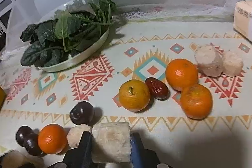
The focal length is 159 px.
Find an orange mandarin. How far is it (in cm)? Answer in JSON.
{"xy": [52, 138], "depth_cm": 15.4}
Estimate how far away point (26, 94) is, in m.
0.273
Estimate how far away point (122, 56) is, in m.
0.242
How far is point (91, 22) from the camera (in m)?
0.245
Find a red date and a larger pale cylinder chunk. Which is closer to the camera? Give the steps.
Red date: pixel (156, 88), depth ~ 16.1 cm
Larger pale cylinder chunk: pixel (112, 144), depth ~ 11.6 cm
Depths: 11.6 < 16.1
Answer: larger pale cylinder chunk
